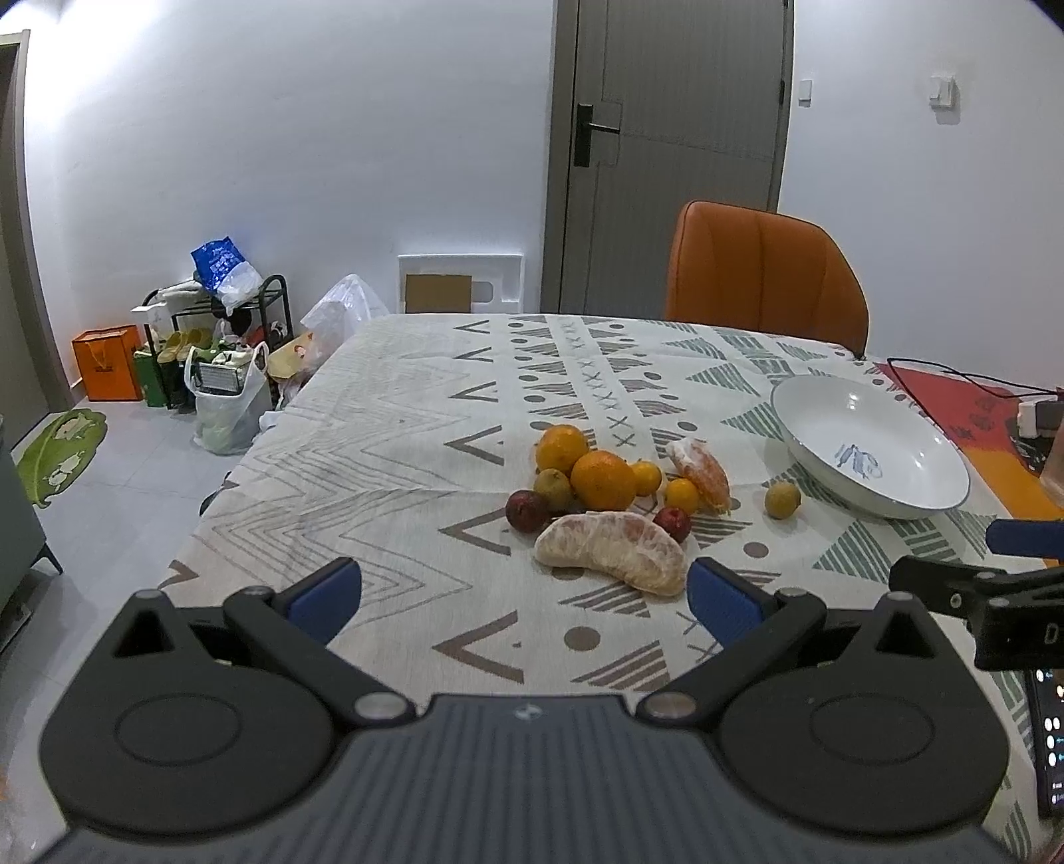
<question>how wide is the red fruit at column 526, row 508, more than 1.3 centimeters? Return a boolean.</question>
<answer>True</answer>
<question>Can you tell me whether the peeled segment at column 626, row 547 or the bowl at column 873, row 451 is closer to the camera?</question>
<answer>That would be the peeled segment.</answer>
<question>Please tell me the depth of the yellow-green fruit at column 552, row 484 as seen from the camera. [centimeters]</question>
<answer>Depth: 30.6 centimeters.</answer>
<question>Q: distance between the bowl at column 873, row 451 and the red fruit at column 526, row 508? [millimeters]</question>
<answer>Roughly 340 millimeters in a straight line.</answer>
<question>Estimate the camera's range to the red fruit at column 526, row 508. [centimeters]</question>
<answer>Close to 29.2 centimeters.</answer>
